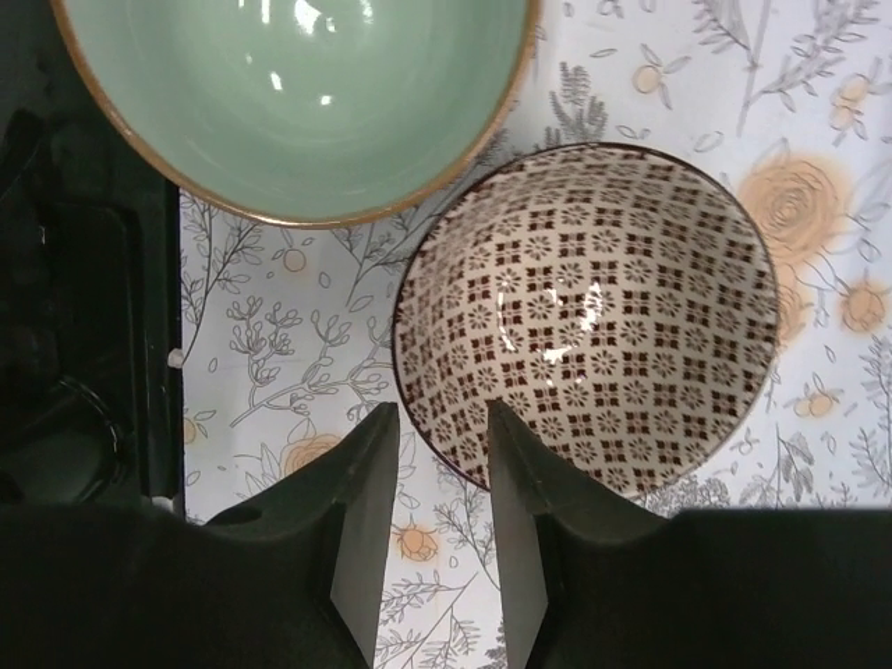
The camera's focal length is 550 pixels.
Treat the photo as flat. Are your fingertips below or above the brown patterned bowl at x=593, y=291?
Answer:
below
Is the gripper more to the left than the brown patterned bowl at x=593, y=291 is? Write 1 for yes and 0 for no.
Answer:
1
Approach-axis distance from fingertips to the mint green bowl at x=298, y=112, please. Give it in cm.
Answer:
10.9
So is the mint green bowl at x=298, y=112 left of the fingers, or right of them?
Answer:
left
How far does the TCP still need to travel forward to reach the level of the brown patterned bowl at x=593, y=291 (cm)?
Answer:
6.9
